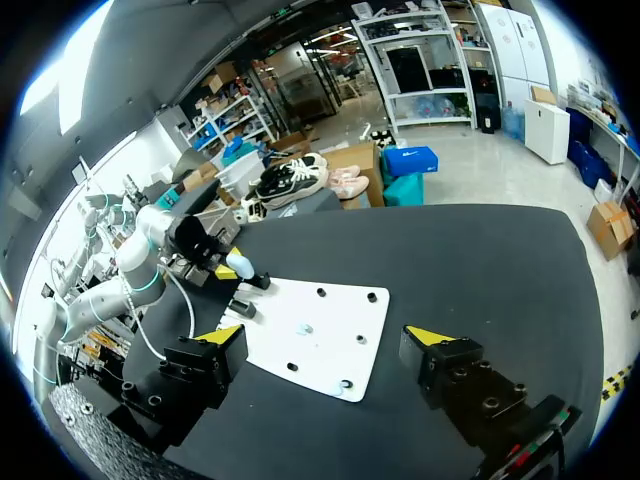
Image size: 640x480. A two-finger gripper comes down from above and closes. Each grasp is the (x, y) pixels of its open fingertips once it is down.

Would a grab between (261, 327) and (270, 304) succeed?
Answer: No

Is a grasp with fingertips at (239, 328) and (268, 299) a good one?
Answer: Yes

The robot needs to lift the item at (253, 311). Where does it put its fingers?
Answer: [[243, 324], [249, 300]]

